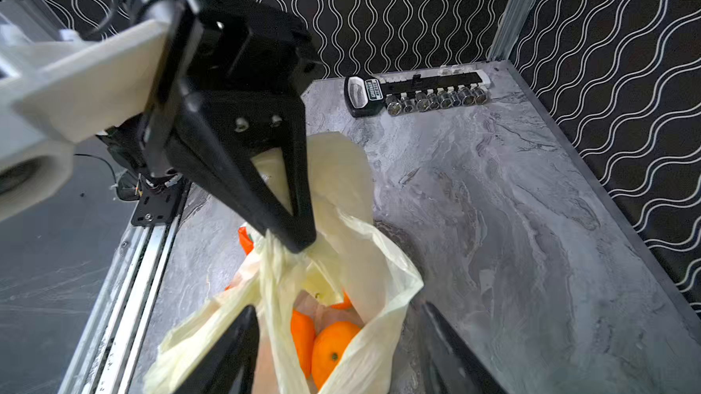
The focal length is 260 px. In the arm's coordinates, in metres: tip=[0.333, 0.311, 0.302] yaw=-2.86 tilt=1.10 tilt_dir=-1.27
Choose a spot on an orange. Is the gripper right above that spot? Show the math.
Orange: pixel (331, 343)
Going straight down, the gripper lands at: (346, 363)
Error right in the image ≈ -0.017 m
Error up in the image ≈ 0.014 m
Image right, in the arm's axes = (cos(yaw), sin(yaw)) = (cos(-2.86), sin(-2.86)) = (-0.961, -0.278)
Image up, in the arm's axes = (-sin(yaw), cos(yaw)) = (0.278, -0.961)
Move = error right * image right + error up * image up = -0.017 * (-0.961, -0.278) + 0.014 * (0.278, -0.961) = (0.020, -0.009) m
Target = tip + move = (0.333, 0.311) + (0.020, -0.009) = (0.353, 0.302) m
Length of the move = sqrt(0.020^2 + (-0.009)^2) = 0.022 m
Lined up (within 0.02 m)? 0.022 >= 0.02, so no
